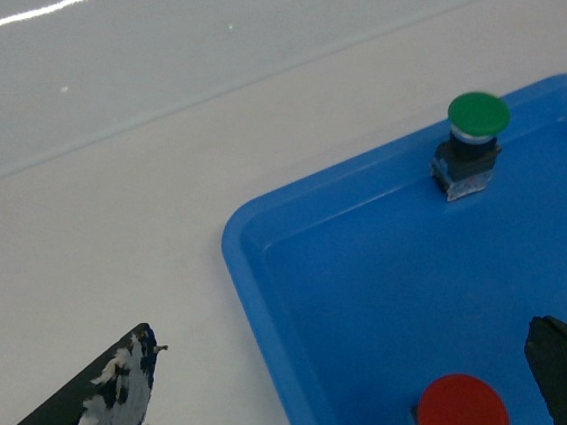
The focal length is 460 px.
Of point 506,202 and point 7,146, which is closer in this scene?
point 506,202

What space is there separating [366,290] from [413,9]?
330mm

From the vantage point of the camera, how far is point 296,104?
42.2 centimetres

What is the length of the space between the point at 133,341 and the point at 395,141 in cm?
27.9

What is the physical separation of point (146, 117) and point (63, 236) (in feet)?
0.458

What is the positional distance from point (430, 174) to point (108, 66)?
297 millimetres

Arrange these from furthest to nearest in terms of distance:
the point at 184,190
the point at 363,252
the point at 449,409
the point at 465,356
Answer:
the point at 184,190 → the point at 363,252 → the point at 465,356 → the point at 449,409

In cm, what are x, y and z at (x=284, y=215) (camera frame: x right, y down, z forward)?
(0.1, 0.3, 32.5)

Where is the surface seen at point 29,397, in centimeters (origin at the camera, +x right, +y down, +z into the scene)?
(-16.8, 12.3, 30.2)

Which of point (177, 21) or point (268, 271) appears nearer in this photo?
point (268, 271)

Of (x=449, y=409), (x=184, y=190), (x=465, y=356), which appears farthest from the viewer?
(x=184, y=190)

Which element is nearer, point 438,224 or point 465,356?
point 465,356

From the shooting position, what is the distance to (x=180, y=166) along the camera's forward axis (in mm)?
399

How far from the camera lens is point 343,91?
1.389 feet

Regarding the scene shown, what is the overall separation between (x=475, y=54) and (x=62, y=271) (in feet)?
1.341

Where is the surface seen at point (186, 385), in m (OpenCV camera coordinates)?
(-0.061, 0.111, 0.287)

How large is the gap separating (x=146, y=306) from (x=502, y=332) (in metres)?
0.239

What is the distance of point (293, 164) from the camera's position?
1.244 ft

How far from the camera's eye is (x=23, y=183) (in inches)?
16.39

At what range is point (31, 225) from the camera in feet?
1.267

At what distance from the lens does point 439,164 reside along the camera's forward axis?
0.318m

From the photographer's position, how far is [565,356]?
0.085m

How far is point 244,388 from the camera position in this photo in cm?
27.9
